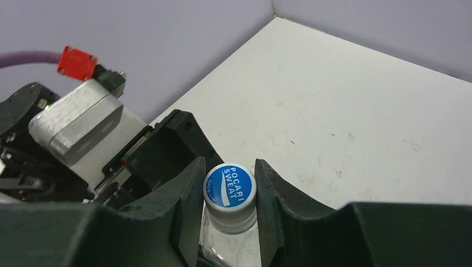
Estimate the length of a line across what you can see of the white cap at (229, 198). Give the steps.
Actual size ≈ 4.3 cm
Endpoints: (229, 163), (229, 233)
Size in the image = 233 - 163 = 70 px
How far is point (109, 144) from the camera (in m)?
0.17
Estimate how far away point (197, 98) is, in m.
0.76
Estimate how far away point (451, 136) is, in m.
0.48
